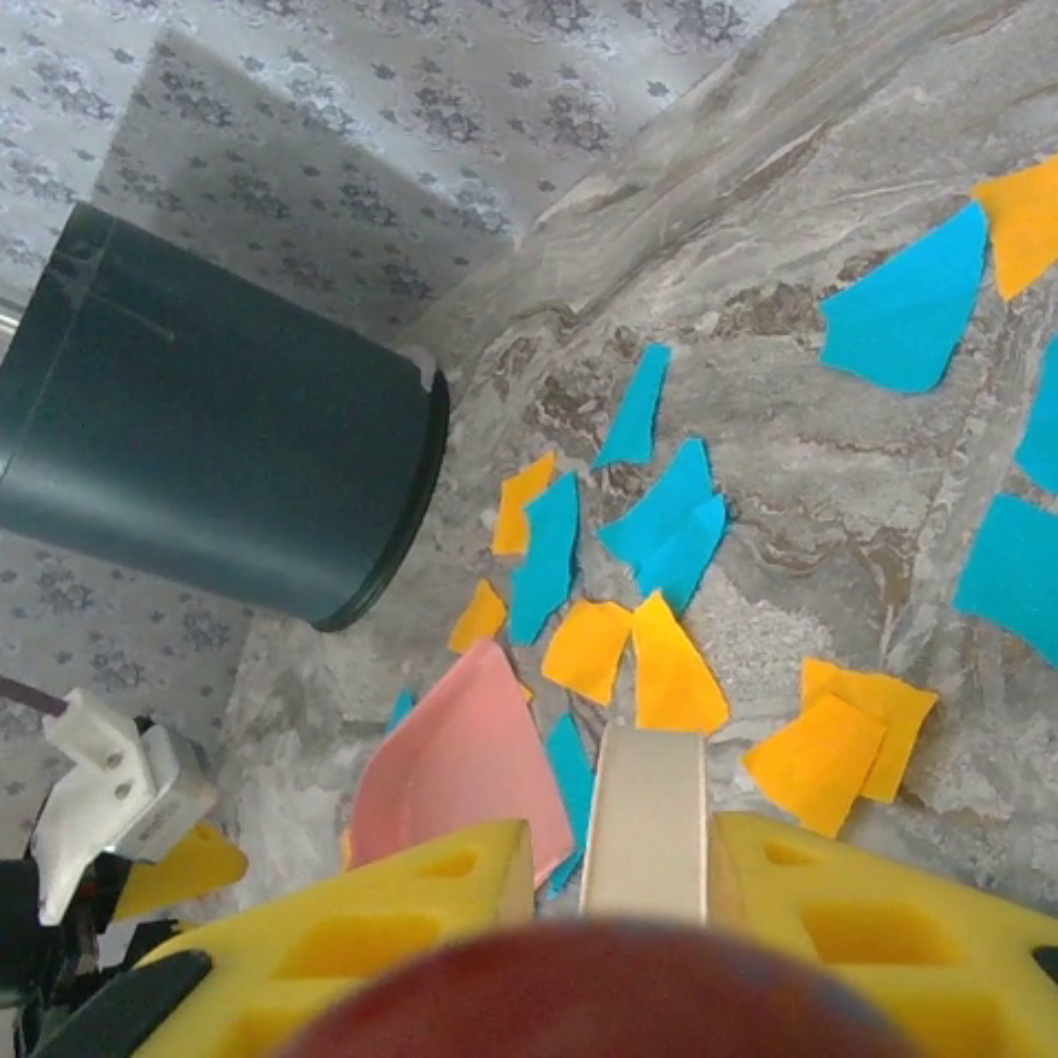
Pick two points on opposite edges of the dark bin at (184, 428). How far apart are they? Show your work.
Real span ~ 21.1 cm
Edges: (154, 574), (275, 295)
Span in pixels = sqrt((275 - 154)**2 + (574 - 295)**2) = 304 px
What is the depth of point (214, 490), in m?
0.552
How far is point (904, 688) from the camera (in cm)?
27.7
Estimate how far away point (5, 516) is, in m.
0.525
